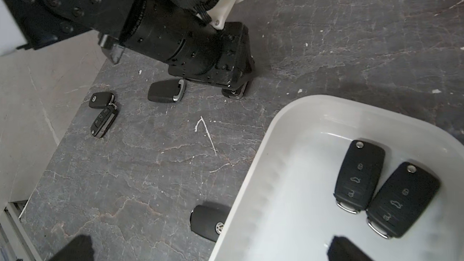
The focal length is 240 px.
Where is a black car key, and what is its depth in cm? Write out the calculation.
Position in the image: (404, 196)
Edge pixels: (376, 232), (424, 170)
Size in the image = √((424 − 376)² + (232 − 170)²) = 78 px
True size ≈ 6.9 cm
Distance = focal length × true size ÷ size in the image = 240 × 6.9 ÷ 78 = 21.2 cm
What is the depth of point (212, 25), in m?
0.276
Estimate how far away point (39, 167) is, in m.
0.612
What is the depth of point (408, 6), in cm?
30.2
